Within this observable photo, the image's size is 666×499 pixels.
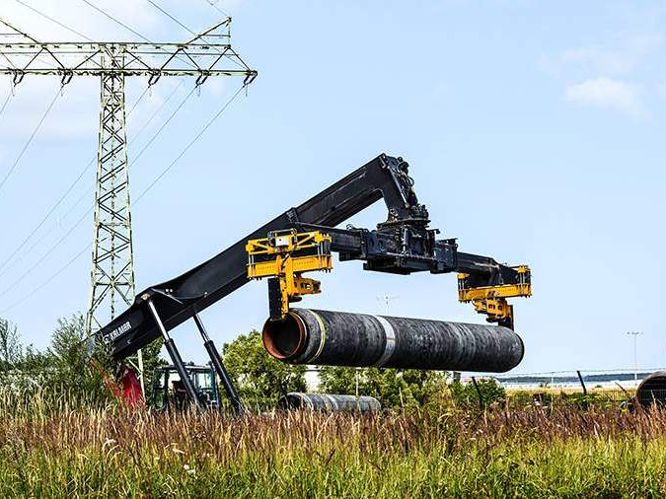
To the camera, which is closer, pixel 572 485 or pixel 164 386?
pixel 572 485

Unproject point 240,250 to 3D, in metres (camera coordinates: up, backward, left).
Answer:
(-0.03, -18.21, 1.61)

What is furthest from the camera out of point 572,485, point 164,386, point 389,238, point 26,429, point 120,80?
point 120,80

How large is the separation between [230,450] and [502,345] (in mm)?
8097

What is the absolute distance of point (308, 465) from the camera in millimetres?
10199

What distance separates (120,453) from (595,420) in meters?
5.74

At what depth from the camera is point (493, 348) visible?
1758cm

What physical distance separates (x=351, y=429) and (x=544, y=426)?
2.38 meters

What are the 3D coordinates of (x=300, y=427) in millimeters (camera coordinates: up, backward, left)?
(-2031, -11920, 371)

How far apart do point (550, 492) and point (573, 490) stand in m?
0.31

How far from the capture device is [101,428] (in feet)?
39.6

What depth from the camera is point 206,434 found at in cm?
1159

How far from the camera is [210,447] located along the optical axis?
429 inches

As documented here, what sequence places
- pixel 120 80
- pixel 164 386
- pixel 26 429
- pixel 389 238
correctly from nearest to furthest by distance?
1. pixel 26 429
2. pixel 389 238
3. pixel 164 386
4. pixel 120 80

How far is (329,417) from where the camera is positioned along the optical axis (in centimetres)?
1198

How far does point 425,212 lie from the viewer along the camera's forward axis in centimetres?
1667

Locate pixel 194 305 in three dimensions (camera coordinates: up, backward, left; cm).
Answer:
(-102, -1910, 252)

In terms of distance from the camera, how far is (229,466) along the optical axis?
33.8 feet

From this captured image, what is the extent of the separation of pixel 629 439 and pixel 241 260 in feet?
27.5

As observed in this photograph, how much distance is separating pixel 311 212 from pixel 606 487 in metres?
8.79

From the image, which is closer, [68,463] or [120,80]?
[68,463]

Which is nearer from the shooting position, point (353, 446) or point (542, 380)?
point (353, 446)

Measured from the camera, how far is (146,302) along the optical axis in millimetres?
19844
